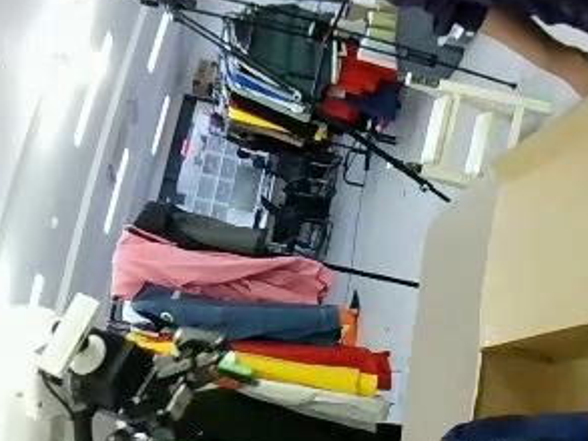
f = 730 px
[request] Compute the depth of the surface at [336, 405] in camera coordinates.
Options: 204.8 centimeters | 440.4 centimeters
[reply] 204.8 centimeters
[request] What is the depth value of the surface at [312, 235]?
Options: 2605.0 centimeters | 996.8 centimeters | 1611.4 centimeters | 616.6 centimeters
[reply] 616.6 centimeters
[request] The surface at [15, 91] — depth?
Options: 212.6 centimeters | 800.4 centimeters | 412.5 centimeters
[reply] 412.5 centimeters
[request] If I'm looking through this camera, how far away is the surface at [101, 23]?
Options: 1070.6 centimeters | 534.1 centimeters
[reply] 534.1 centimeters
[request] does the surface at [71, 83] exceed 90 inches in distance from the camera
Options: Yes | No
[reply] Yes
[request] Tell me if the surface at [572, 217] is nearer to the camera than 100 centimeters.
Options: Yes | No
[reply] Yes
